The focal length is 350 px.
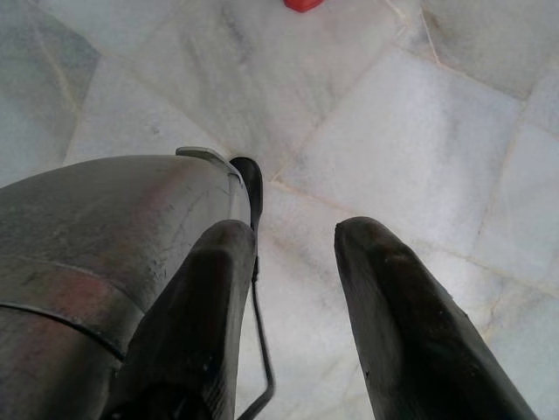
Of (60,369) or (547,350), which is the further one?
(547,350)

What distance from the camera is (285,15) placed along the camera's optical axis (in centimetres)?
59.0

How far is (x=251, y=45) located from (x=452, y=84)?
1.166ft

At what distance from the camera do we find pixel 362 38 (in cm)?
59.7

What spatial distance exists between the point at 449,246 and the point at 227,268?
26.01 inches

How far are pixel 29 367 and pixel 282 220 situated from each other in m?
0.547

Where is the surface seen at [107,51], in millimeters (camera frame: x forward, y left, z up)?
(597, 291, 262)

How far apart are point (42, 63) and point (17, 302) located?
66.8 centimetres

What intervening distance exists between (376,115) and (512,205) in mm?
300

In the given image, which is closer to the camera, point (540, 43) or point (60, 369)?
point (60, 369)

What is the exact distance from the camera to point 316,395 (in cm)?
66.5

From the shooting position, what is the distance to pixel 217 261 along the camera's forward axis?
0.070m

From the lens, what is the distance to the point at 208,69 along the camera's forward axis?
59.9cm

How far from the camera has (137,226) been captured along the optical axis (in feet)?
0.375

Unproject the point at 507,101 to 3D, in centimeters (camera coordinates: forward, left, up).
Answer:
(61.6, -40.4, 18.2)

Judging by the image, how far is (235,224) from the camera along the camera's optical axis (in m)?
0.079

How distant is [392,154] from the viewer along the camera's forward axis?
2.032ft

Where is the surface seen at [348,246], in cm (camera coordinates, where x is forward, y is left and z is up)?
(8.9, -1.7, -1.0)

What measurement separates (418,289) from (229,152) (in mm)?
571

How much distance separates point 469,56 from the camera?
0.606 meters

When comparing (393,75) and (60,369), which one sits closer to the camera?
(60,369)
